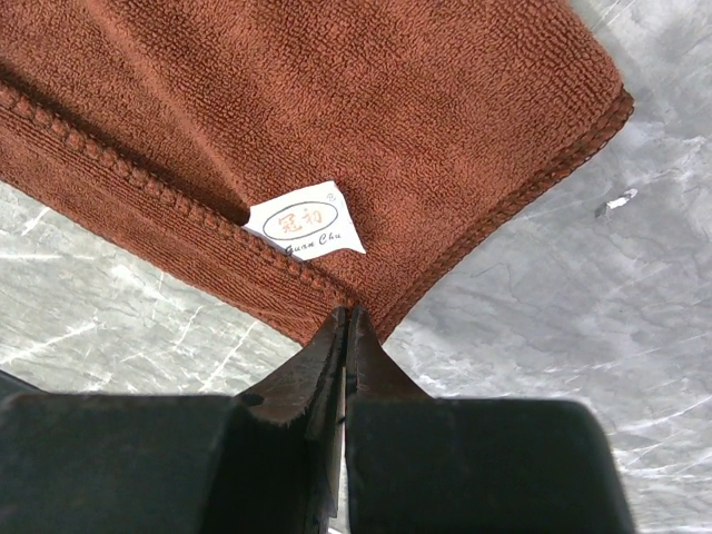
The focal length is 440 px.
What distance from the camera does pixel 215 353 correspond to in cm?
20.3

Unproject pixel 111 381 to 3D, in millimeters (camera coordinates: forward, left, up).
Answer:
(232, 135, -62)

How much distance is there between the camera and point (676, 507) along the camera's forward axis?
23.0 cm

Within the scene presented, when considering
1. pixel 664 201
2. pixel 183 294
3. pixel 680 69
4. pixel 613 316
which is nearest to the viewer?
pixel 680 69

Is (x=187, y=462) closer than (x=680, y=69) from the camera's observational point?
Yes

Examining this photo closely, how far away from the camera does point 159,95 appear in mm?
126

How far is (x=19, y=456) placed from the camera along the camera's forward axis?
3.1cm

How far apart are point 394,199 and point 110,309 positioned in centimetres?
14.2

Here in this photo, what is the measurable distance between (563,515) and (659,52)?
11.7 cm

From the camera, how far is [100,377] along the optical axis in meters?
0.231

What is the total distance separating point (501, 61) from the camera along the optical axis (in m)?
0.108

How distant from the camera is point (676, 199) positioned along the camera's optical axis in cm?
12.6

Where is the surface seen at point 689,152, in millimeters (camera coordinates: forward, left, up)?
(118, -88, 30)

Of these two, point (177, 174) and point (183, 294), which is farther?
point (183, 294)

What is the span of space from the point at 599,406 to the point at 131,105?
0.212 m

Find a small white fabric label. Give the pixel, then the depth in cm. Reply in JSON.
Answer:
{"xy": [306, 220], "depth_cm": 14.2}

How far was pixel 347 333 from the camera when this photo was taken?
122 mm

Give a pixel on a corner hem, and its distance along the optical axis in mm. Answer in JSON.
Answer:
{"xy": [352, 298], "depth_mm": 159}
